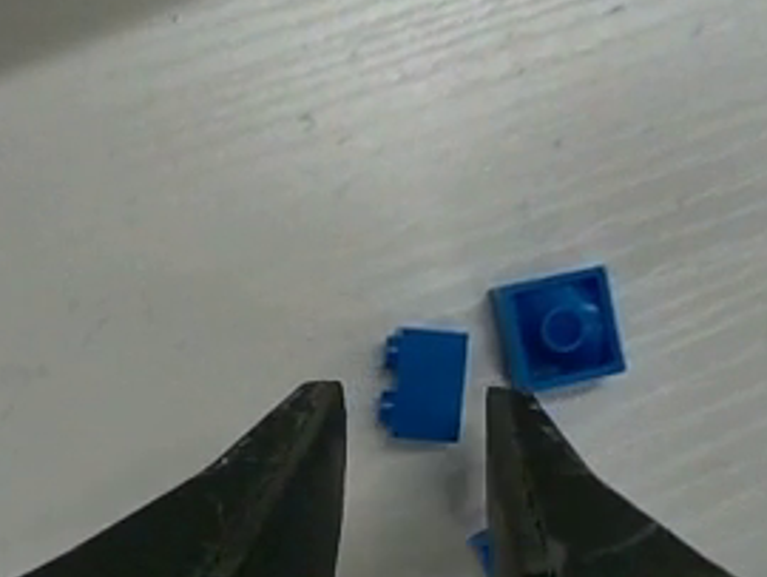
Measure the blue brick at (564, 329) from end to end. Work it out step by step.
True size ≈ 1.7 cm
Endpoints: (502, 343), (615, 318)
Size in pixels = √((615 - 502)² + (343 - 318)²) = 116 px
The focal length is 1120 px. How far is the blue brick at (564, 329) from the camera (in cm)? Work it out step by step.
Distance = focal length · true size / size in pixels = 1120 · 1.7 / 116 = 16.4 cm
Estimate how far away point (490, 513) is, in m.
0.145
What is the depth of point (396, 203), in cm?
16.2
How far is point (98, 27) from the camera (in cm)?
15.7
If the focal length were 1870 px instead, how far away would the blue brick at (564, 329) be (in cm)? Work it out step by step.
Distance = focal length · true size / size in pixels = 1870 · 1.7 / 116 = 27.4 cm
